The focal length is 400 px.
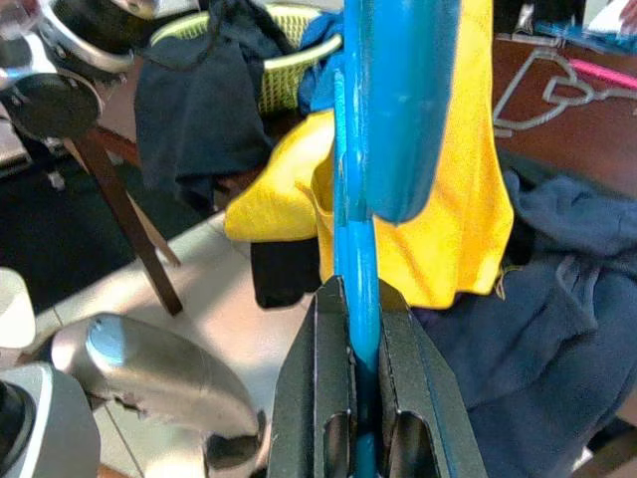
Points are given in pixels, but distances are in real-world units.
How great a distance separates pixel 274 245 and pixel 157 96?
24.6 centimetres

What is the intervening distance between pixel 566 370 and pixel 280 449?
0.927 ft

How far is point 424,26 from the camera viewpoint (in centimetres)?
5.0

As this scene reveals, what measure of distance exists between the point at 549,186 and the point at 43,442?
1.523 feet

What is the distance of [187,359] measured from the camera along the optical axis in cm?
50.8

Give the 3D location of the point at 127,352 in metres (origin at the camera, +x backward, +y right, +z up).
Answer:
(-0.436, -0.203, -0.126)

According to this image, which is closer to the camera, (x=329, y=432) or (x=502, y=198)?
(x=329, y=432)

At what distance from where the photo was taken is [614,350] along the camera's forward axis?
28.0 centimetres

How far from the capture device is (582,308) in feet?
0.98

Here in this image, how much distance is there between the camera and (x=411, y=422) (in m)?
0.06

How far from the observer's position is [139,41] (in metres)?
0.33

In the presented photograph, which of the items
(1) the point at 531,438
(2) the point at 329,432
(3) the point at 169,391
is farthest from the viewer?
(3) the point at 169,391

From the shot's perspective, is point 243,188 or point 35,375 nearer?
point 35,375

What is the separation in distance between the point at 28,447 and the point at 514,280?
363mm

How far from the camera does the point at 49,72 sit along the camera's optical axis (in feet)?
0.99

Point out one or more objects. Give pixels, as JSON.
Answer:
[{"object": "yellow shirt", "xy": [469, 210]}, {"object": "hanger", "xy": [358, 200]}]

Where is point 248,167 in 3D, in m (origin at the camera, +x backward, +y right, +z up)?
(-0.512, -0.086, 0.084)

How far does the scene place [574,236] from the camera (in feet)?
1.12
